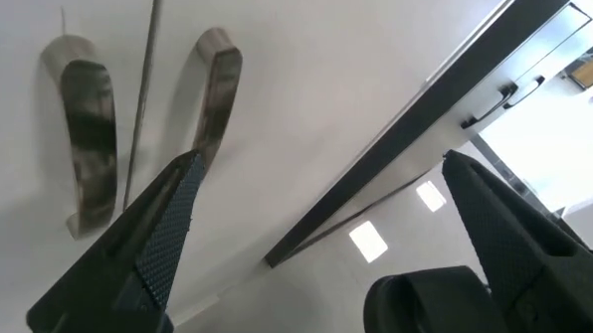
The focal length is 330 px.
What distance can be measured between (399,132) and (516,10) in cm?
22.1

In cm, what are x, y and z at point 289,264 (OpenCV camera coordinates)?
(-2.4, 34.3, 112.3)

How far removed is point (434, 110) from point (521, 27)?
14.6 cm

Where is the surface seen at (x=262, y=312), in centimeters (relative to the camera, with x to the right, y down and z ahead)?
(-10.4, 45.1, 99.0)

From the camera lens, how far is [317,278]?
3.764ft

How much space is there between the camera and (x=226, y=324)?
36.29 inches

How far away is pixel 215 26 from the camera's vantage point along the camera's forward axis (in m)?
0.104

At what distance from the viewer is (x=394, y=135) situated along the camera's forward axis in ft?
1.740

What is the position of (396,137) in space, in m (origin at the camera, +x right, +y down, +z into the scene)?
(0.166, -0.047, 0.536)

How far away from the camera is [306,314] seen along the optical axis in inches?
41.64

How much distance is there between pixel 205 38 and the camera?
102 millimetres

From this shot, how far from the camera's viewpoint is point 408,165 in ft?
2.450

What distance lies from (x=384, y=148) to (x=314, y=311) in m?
0.738

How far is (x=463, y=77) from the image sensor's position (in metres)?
0.427

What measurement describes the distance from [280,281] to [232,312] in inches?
7.49

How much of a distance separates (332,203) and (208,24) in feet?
2.157

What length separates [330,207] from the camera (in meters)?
0.752

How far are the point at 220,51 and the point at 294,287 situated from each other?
3.546 feet
